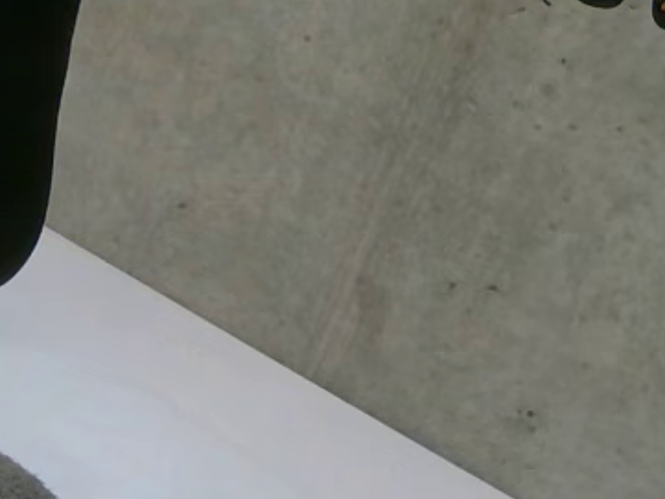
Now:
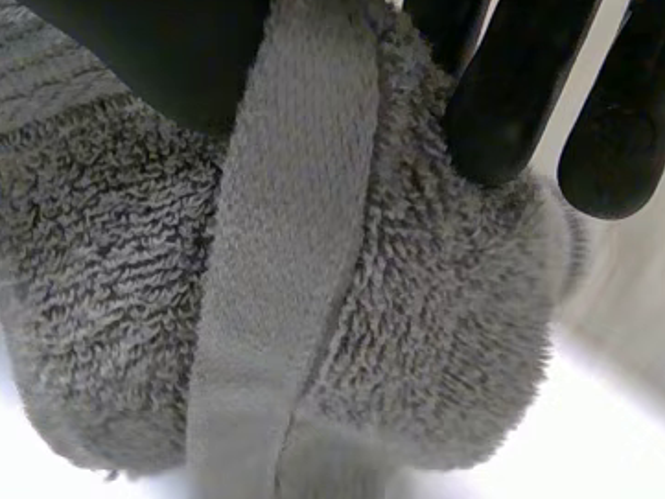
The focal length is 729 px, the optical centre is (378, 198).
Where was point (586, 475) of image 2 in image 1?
[360, 497]
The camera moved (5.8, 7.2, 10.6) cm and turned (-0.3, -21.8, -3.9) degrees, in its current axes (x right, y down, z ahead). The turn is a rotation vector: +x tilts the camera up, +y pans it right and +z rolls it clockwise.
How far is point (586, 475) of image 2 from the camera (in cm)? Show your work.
In image 1: (360, 497)
Lens distortion: small
Without the rotation = (360, 497) rotated by (0.3, 21.8, 3.9) degrees = (626, 518)
Parallax in y = 518 − 475 = 43 px
Pixels from centre = 518 − 198 = 320 px
Depth = (focal length × move down − pixels from centre × move ahead) ÷ parallax = (729 × 7.2 − 320 × 10.6) ÷ 43 = (5248.8 − 3392) ÷ 43 = 1856.8 ÷ 43 = 43.2 cm
